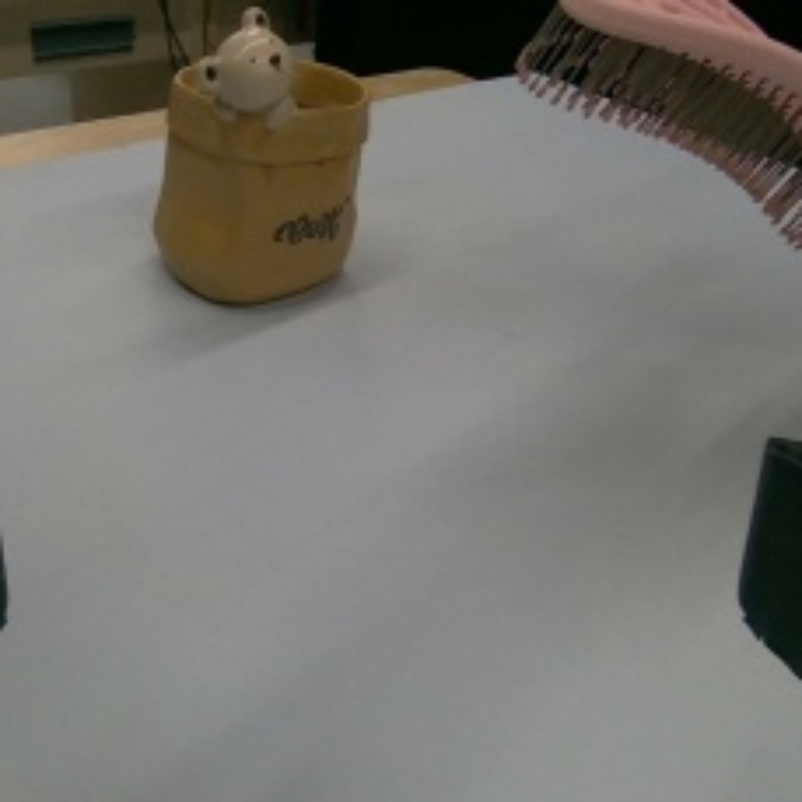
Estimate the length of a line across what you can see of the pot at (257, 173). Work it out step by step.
Physical size ≈ 7.5 cm
Edges: (167, 146), (358, 170)
Size in pixels = √((358 − 167)² + (170 − 146)²) = 193 px
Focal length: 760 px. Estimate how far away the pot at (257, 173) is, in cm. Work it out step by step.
Distance from the camera = focal length × physical size / size in pixels = 760 × 7.5 / 193 = 29.5 cm
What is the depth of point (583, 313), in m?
0.338
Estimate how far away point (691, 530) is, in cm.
23.9
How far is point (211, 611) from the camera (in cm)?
19.8
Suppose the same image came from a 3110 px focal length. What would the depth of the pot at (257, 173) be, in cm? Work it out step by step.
Distance from the camera = focal length × physical size / size in pixels = 3110 × 7.5 / 193 = 120.9 cm
